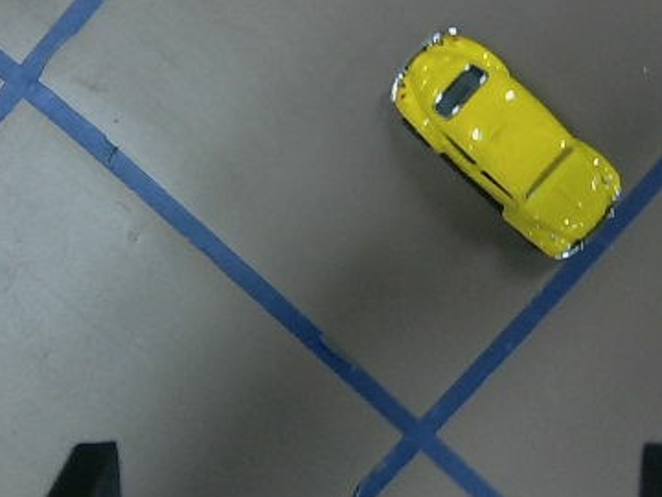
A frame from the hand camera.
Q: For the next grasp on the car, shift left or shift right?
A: Right.
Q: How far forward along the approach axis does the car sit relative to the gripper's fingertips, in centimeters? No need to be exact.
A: Around 21 centimeters.
